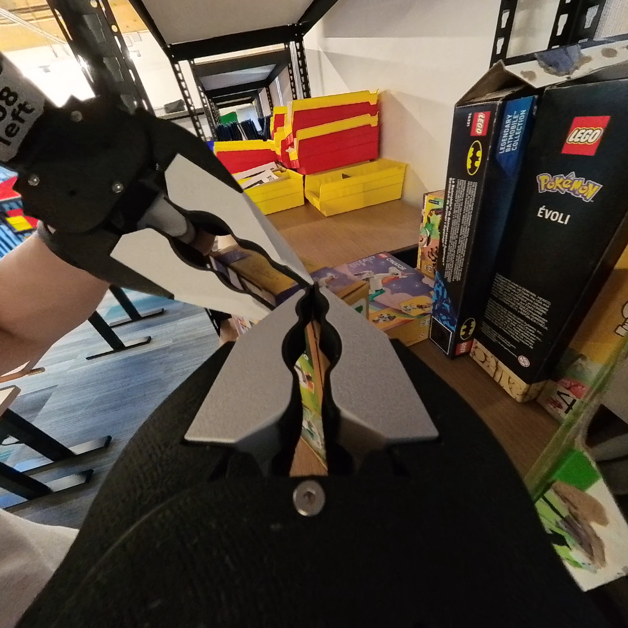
Question: What is the distance between the camera and pixel 157,136, in centimetres? Roughly is fine. Return JSON.
Answer: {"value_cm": 14}

Question: Compared with pixel 85,409, is pixel 119,122 farther from the camera? Return JSON.
Answer: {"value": false}

Question: Compute the depth difference, pixel 572,338 minus pixel 408,351. (in centimetres) Roughly is fine. Return JSON.
Answer: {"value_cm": 13}

